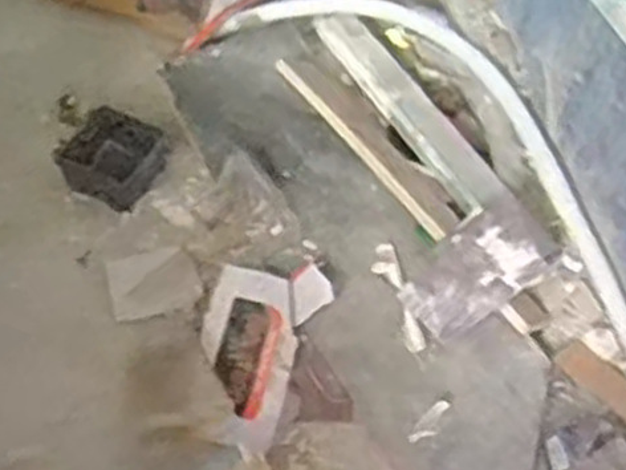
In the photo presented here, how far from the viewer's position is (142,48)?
0.982 metres

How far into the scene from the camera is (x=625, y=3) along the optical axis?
721mm

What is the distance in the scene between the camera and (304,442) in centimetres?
75.2

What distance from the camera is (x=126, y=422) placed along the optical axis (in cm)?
75.1

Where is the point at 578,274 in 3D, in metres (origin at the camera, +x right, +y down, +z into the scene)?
(0.223, 0.033, 0.822)

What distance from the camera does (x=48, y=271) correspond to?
83.8 centimetres

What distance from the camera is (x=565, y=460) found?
72.7cm

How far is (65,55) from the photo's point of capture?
0.992 metres

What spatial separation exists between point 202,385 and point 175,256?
0.131 m

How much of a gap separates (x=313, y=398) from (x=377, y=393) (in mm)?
51

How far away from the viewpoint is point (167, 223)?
0.864 m

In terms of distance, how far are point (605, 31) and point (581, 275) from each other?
0.200 meters

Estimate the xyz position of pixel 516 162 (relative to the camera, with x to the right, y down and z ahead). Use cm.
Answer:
(17.9, -6.3, 86.4)

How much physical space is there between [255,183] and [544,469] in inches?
13.67

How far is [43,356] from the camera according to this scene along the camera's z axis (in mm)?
792

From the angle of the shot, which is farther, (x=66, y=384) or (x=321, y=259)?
(x=321, y=259)

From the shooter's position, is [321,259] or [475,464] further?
[321,259]

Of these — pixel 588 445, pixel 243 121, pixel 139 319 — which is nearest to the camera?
pixel 588 445

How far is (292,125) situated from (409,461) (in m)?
0.343

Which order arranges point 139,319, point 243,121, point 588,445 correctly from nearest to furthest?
point 588,445 < point 139,319 < point 243,121

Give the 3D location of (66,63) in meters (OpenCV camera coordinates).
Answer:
(-0.246, -0.171, 0.986)

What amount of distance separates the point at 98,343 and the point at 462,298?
11.73 inches
